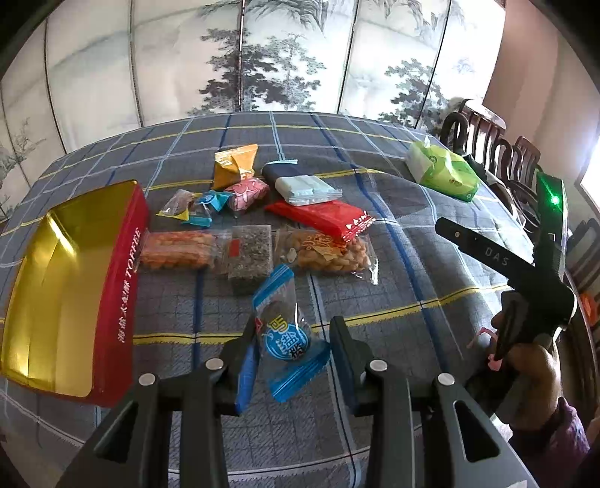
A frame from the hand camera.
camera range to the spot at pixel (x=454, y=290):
214mm
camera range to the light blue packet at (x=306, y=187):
246mm
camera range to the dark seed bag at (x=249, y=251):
191mm
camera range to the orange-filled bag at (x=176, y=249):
195mm
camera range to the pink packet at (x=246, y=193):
244mm
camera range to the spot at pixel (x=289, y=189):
242mm
